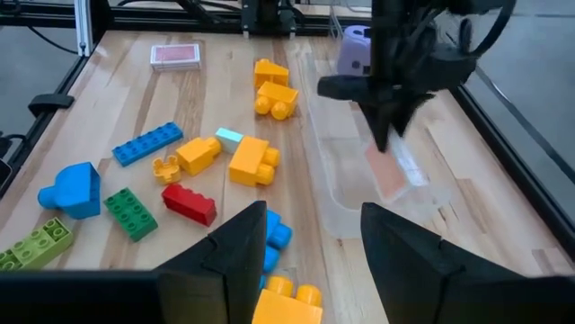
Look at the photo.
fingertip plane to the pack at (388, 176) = 10 in
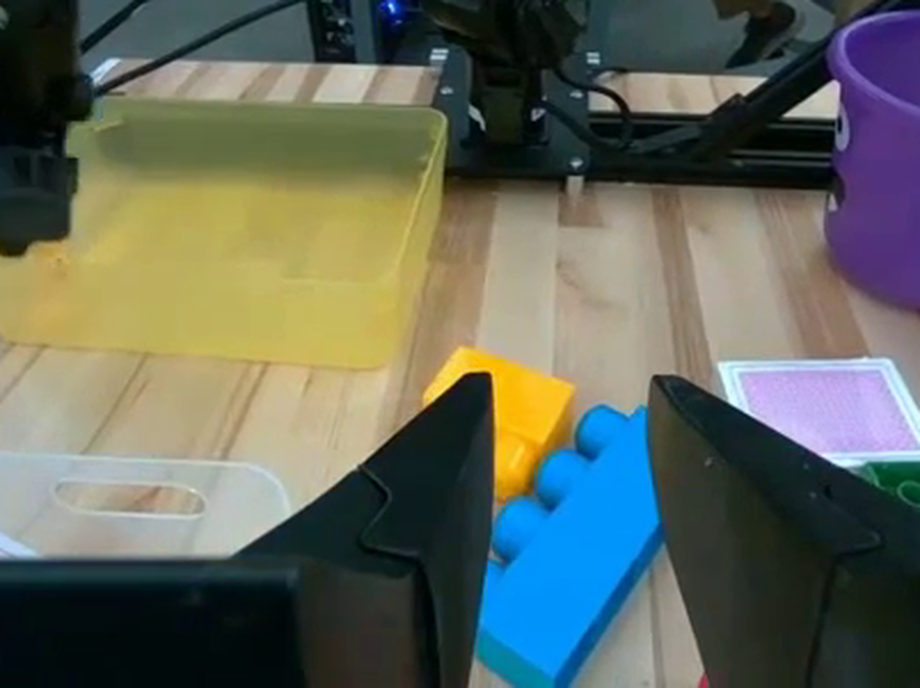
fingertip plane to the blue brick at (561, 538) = 6 in
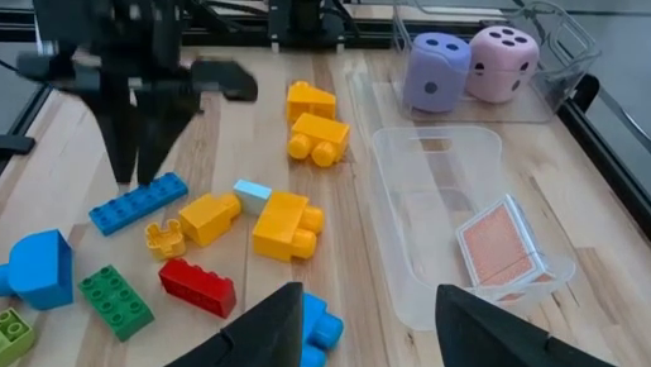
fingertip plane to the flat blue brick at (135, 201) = 12 in
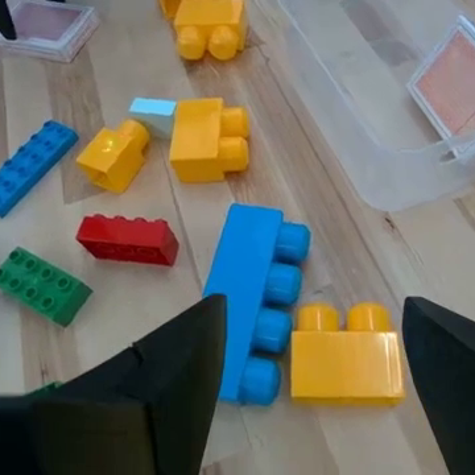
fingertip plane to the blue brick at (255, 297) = 6 in
